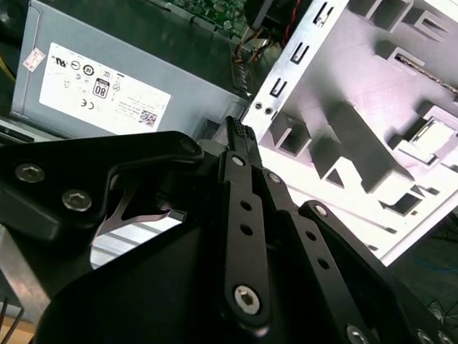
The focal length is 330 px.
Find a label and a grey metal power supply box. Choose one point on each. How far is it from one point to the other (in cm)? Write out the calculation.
Label: at (82, 88), depth ≈ 20.9 cm
Grey metal power supply box: at (113, 65), depth ≈ 20.1 cm
Difference in the image plane ≈ 2.6 cm
Depth difference = 20.9 − 20.1 = 0.8 cm
Total distance = √(difference in the image plane² + depth difference²) = √(2.6² + 0.8²) = 2.7 cm
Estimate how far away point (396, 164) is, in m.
0.26
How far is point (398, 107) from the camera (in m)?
0.37
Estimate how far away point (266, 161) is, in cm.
42.1
